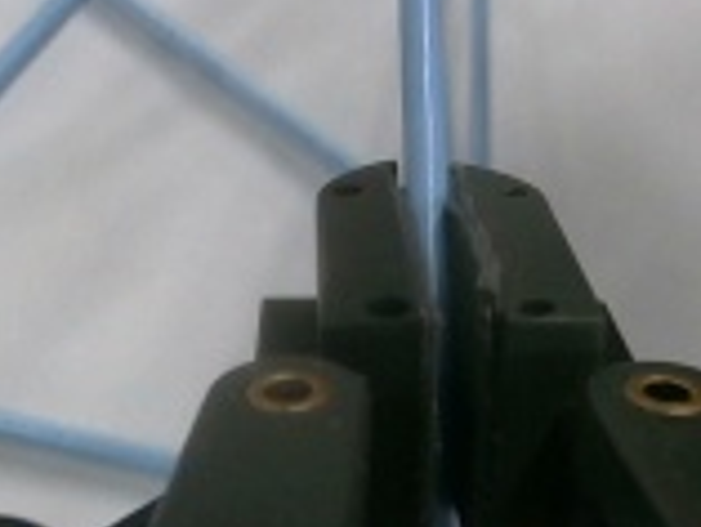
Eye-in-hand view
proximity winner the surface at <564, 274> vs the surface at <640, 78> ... The surface at <564, 274>
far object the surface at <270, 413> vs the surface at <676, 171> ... The surface at <676, 171>
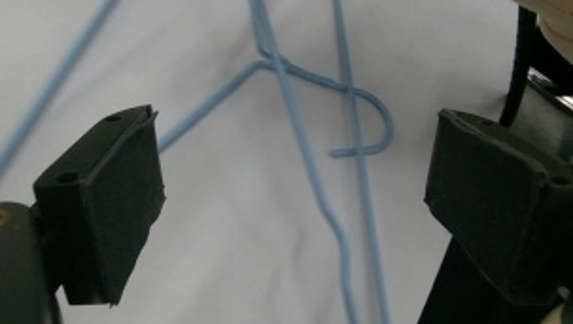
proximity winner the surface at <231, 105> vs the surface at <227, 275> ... The surface at <227, 275>
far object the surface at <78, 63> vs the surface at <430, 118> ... The surface at <430, 118>
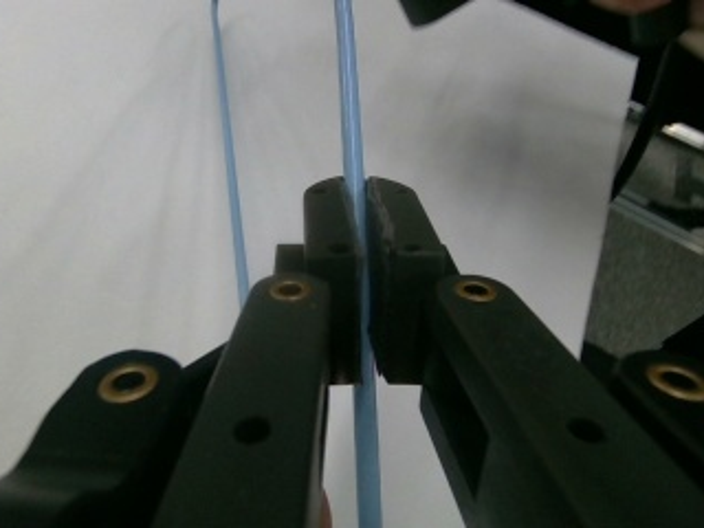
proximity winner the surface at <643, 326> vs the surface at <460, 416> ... The surface at <460, 416>
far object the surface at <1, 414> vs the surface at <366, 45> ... The surface at <366, 45>
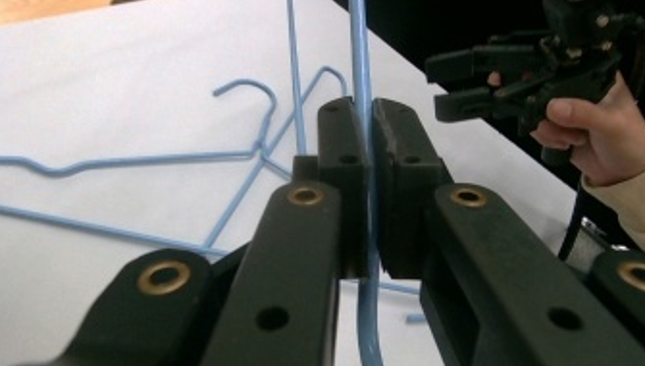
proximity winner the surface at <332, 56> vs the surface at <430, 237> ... The surface at <430, 237>
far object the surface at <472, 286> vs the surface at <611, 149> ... The surface at <611, 149>
